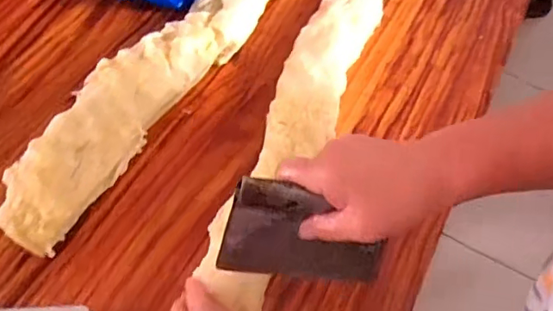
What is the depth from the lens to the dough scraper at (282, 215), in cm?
42.3
